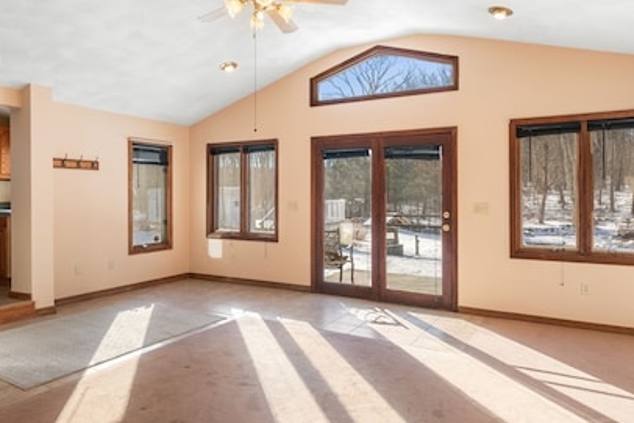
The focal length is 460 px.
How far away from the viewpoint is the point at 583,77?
4570 mm

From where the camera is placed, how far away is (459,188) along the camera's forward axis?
526cm

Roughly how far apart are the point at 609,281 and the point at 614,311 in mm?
296

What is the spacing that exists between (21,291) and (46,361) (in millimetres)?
1836

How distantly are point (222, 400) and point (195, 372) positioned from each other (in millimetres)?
565

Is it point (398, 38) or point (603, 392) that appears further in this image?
point (398, 38)

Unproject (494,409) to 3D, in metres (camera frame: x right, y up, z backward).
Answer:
(1.13, -1.26, -2.86)

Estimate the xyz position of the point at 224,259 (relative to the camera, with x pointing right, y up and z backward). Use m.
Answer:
(-1.44, -0.76, -7.26)

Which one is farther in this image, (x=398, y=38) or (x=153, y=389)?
(x=398, y=38)

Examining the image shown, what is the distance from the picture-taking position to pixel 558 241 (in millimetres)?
4764

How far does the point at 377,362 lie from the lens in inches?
147

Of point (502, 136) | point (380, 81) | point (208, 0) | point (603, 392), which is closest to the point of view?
point (603, 392)

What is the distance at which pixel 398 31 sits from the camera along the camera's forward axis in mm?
5333

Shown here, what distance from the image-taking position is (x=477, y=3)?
3.92 m

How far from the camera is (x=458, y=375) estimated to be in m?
3.43

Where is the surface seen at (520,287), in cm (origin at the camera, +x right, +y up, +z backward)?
(223, -83, -490)

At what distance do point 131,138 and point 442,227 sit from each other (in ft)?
14.6

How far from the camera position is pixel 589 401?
9.69ft

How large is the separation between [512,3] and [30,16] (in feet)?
13.3

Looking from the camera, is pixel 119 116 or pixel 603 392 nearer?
pixel 603 392

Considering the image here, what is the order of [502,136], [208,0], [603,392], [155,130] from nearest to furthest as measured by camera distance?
1. [603,392]
2. [208,0]
3. [502,136]
4. [155,130]

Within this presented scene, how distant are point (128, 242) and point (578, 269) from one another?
5.73 meters

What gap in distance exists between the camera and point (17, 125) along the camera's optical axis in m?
5.30
